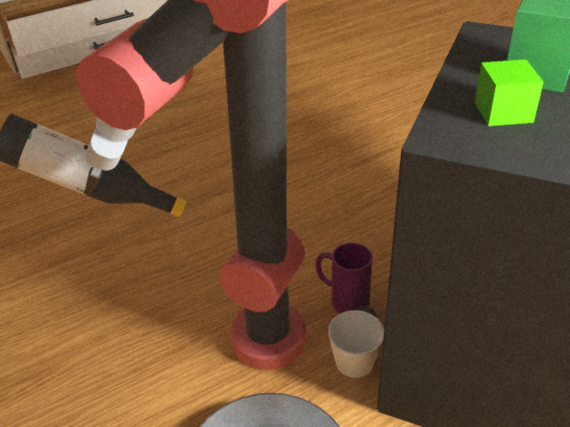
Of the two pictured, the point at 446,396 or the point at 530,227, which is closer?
the point at 530,227

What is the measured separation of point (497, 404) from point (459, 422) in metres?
0.08

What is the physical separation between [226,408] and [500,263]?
471 mm

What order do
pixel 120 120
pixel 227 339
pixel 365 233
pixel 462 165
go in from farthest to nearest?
pixel 365 233, pixel 227 339, pixel 120 120, pixel 462 165

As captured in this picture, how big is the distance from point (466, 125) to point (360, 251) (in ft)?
1.47

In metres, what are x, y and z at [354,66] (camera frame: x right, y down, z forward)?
(0.195, -0.416, 1.862)

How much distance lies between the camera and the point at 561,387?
0.83 meters

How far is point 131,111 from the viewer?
0.76 meters

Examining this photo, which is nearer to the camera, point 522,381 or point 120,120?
point 120,120

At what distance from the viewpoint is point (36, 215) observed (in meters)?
1.41

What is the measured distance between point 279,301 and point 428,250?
1.051ft

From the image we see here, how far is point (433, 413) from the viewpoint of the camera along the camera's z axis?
3.160 ft

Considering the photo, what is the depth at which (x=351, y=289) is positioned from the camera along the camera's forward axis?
3.676 ft

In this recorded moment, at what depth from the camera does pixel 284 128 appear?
0.83m

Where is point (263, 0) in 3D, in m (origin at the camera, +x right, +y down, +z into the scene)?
(-0.022, -0.216, 0.668)

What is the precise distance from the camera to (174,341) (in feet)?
3.73

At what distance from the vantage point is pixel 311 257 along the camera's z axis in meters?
1.28
